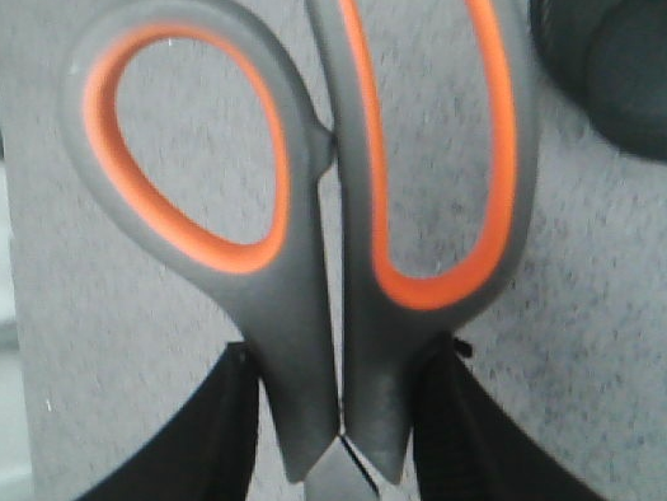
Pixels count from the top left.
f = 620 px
How much greater is the camera distance to the surface at (653, 90) than to the surface at (214, 33)? Roughly is fine.
roughly 0.18 m
Guess how far the surface at (358, 233) is from the lens. Roughly is fine.
roughly 0.10 m
Is the surface at (311, 263) at less than 0.05 m from the camera? (yes/no)
no
ok so the surface at (1, 251) and the surface at (445, 415), which one is further away from the camera in this shot
the surface at (1, 251)
What's the camera's distance to the surface at (253, 476)? Roughly is fine.
roughly 0.10 m
Estimate the real-world distance between the surface at (653, 90) and the surface at (445, 415). Roughly is fine.
roughly 0.25 m
